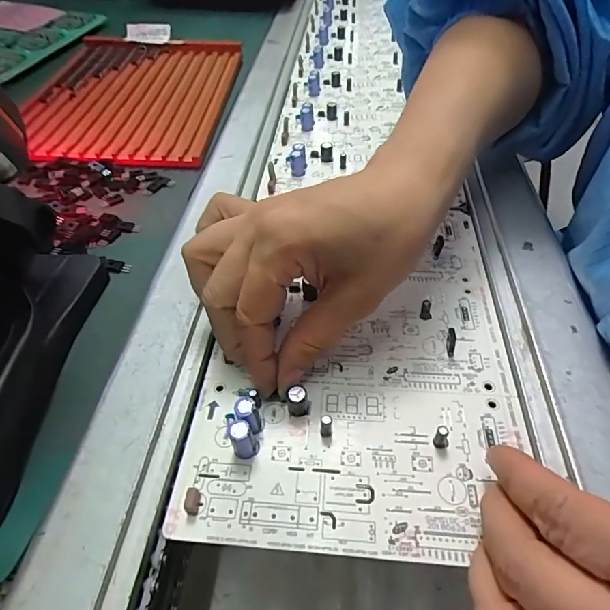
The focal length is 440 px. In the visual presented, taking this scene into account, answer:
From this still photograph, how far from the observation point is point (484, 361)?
232 mm

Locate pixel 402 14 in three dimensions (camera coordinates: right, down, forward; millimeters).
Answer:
(65, -194, 294)

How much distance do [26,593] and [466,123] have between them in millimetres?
270

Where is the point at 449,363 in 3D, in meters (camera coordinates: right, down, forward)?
(0.076, 0.031, 0.232)

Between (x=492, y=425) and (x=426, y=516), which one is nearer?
(x=426, y=516)

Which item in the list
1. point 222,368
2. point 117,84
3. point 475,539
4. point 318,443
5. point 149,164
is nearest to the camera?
point 475,539

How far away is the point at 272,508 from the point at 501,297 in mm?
172

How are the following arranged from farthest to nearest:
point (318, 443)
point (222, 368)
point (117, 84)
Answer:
point (117, 84) > point (222, 368) > point (318, 443)

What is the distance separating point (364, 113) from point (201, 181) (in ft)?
0.599

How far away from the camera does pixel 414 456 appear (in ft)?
0.655

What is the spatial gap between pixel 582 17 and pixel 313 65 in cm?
32.9

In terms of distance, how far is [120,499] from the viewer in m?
0.180

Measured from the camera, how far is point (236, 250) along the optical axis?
0.205m

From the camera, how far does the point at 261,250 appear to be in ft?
0.604

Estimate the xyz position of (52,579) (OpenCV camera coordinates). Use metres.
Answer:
(-0.093, 0.101, 0.162)

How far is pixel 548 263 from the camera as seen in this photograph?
26.5cm

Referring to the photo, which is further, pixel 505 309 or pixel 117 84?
pixel 117 84

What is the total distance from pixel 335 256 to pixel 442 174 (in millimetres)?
69

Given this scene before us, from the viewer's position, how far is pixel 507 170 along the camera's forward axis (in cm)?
31.8

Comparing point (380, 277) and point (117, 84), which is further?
point (117, 84)

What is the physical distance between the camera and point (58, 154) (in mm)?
358

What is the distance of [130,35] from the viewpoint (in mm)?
499

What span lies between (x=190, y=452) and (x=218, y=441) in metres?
0.013
